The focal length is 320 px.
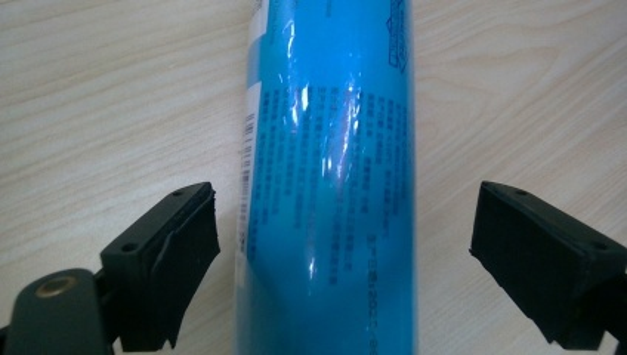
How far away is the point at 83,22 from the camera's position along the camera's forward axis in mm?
130

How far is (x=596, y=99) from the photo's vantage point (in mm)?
182

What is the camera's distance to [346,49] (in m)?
0.093

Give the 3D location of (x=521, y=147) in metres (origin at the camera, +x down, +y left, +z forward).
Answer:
(-0.016, -0.109, 0.167)

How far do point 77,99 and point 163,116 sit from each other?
1.27 inches

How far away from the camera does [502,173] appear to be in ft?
0.534

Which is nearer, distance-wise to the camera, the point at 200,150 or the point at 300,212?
the point at 300,212

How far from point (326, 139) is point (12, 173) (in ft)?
0.390

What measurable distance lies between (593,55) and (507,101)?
0.229 feet

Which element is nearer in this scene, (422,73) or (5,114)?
(5,114)

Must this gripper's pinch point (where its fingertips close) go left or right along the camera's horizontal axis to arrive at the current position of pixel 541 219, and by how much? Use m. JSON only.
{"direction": "right", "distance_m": 0.042}

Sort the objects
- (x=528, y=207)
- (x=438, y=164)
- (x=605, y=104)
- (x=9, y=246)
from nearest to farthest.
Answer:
(x=528, y=207) < (x=9, y=246) < (x=438, y=164) < (x=605, y=104)

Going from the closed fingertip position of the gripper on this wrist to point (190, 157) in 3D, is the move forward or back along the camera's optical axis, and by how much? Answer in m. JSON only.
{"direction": "forward", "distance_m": 0.019}

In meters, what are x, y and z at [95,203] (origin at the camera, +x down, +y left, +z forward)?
(0.010, 0.084, 0.123)

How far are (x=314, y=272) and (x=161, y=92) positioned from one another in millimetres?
100

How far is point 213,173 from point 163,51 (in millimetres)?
57

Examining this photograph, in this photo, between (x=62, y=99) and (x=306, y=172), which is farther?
(x=62, y=99)

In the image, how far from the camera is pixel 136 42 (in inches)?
5.24

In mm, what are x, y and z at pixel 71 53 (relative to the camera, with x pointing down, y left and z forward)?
(-50, 97, 127)

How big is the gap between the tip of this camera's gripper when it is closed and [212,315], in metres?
0.070

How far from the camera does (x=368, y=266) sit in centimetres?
8.6

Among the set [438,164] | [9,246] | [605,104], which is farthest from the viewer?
[605,104]

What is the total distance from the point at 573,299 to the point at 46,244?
160mm

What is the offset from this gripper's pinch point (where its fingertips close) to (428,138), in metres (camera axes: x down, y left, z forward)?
(-0.027, -0.046, 0.043)

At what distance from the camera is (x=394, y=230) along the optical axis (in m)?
0.090

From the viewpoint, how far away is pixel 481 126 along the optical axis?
16.4 cm

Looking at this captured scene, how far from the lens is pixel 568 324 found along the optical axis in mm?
66
